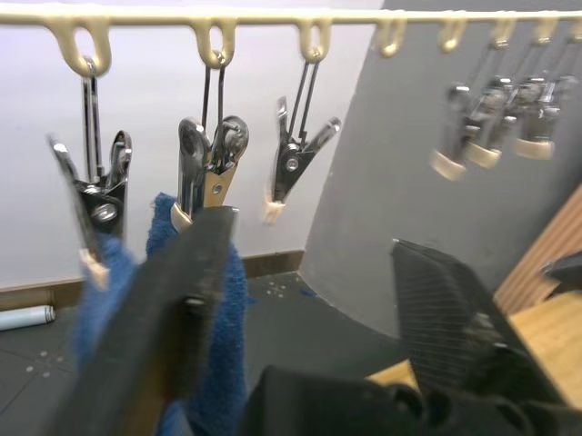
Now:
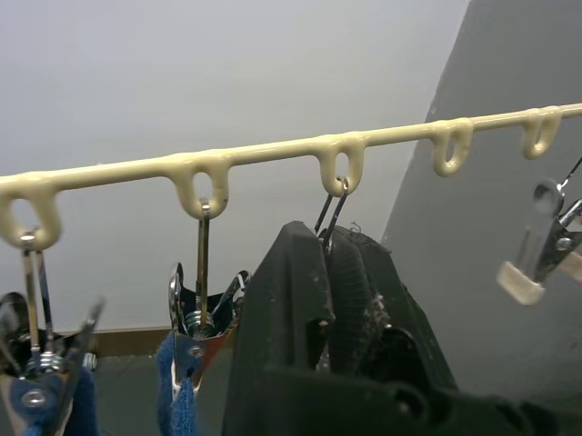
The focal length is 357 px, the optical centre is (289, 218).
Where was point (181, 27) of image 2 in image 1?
out of view
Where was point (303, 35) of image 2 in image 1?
out of view
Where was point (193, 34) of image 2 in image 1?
out of view
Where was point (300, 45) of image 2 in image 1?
out of view
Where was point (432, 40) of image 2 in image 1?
out of view
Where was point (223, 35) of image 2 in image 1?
out of view
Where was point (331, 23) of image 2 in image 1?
out of view
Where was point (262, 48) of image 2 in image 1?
out of view
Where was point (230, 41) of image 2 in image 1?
out of view
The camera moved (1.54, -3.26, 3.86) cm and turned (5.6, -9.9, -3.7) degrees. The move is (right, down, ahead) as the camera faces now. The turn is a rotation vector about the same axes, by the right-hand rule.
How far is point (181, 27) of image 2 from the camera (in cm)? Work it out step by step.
In image 1: out of view, so can't triangulate
Depth by eye ≈ 57.2 cm
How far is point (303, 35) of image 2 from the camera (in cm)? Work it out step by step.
In image 1: out of view, so can't triangulate
Depth by eye ≈ 64.1 cm
